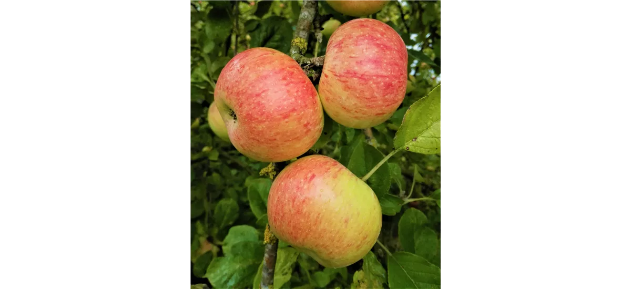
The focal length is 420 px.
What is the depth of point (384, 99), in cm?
25.6
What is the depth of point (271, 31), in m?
0.37
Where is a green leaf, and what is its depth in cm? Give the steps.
Location: (421, 125)
Edges: (412, 151), (438, 84)
Size in pixels = √((438 - 412)² + (151 - 84)²) = 72 px
Physical size ≈ 4.8 cm
Depth = focal length · physical size / size in pixels = 420 · 4.8 / 72 = 28.0 cm
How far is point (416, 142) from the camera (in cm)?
28.5
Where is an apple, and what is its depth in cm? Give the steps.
Location: (268, 105)
Edges: (236, 55), (299, 156)
Size in pixels = √((299 - 236)² + (156 - 55)²) = 119 px
Physical size ≈ 7.3 cm
Depth = focal length · physical size / size in pixels = 420 · 7.3 / 119 = 25.8 cm
